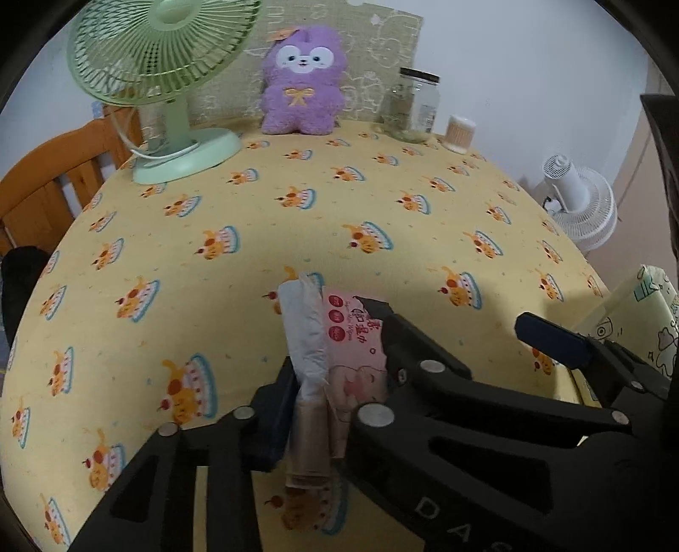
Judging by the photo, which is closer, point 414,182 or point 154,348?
point 154,348

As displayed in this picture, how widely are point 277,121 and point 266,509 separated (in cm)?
45.9

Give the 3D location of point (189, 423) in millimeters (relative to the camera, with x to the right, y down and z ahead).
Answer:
(-76, 63, 103)

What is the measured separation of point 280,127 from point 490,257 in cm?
36.1

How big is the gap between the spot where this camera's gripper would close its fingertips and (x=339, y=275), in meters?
0.067

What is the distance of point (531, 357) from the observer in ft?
0.488

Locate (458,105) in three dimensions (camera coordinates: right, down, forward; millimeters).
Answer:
(266, -439, 437)

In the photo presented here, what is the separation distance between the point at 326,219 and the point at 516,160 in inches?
28.09

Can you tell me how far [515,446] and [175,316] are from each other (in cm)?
17.4

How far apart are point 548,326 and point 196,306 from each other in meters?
0.214

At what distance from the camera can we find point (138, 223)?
0.633 ft

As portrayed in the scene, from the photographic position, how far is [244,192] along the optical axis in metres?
0.233

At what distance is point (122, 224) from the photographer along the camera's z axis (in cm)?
19.1

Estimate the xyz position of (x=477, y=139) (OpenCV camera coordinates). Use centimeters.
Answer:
(34.2, -40.0, 50.9)

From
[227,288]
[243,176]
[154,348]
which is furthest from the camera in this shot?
[243,176]

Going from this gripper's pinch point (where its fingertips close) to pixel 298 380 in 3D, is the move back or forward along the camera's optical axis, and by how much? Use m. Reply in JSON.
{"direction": "back", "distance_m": 0.039}

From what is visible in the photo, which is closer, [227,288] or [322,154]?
[227,288]

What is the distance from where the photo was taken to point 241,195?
0.752 feet

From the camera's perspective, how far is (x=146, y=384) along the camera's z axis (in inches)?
4.32

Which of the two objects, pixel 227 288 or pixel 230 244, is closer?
pixel 227 288

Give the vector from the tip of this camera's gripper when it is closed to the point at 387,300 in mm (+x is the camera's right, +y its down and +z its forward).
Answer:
(29, -32, 36)

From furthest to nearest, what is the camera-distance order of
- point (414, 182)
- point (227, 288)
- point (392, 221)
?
point (414, 182) → point (392, 221) → point (227, 288)

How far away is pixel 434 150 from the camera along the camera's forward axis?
1.300 feet

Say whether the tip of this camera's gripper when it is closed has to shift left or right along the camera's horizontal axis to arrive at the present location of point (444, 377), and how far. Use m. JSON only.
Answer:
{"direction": "right", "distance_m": 0.027}

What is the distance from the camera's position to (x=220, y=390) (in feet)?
0.386

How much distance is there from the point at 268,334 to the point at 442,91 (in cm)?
60.2

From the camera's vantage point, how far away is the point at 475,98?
41.9cm
